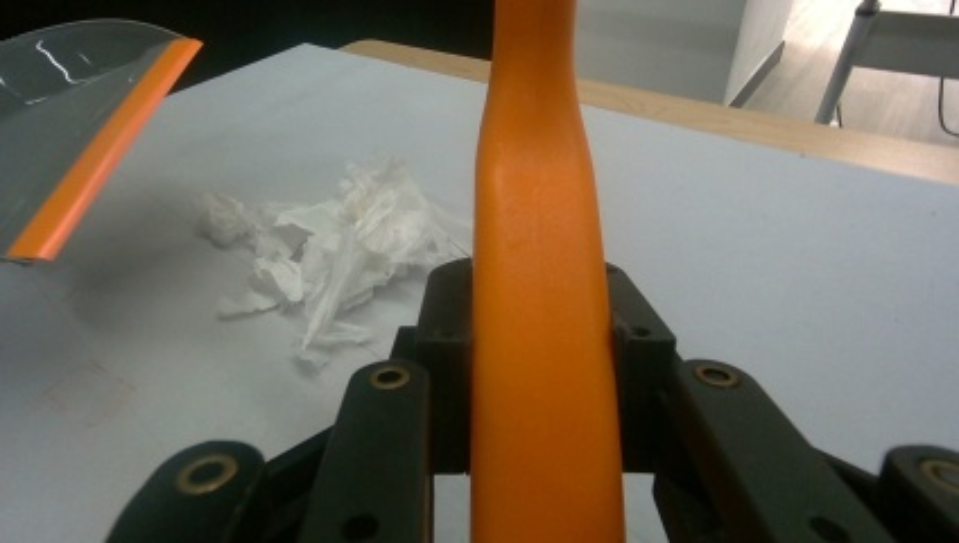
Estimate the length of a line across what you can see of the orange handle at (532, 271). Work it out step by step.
Actual size ≈ 2.1 cm
Endpoints: (476, 271), (602, 271)
Size in the image = 602 - 476 = 126 px
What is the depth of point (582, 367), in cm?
7.5
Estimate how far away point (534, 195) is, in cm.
8.8
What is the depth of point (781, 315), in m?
0.239
